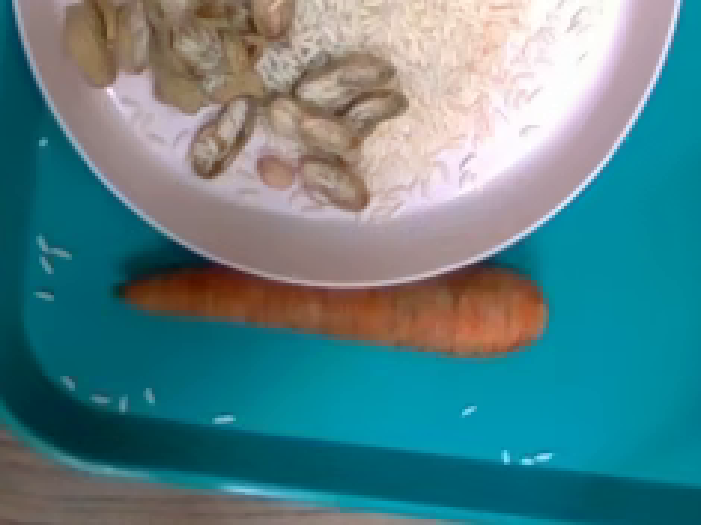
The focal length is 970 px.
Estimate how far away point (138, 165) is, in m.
0.286
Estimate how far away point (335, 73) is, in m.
0.273
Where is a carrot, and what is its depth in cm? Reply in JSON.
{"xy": [469, 314], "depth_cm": 28.9}
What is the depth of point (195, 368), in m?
0.312
